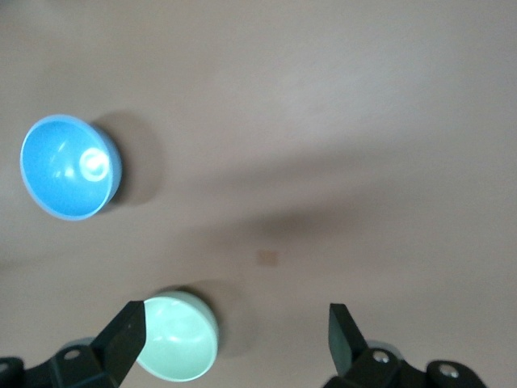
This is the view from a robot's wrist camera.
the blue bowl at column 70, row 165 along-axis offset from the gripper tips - 28.9 cm
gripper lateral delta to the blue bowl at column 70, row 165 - Left by 25.6 cm
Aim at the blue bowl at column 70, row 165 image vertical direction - Up
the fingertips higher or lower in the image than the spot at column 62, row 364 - Higher
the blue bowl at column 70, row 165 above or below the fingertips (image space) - Above
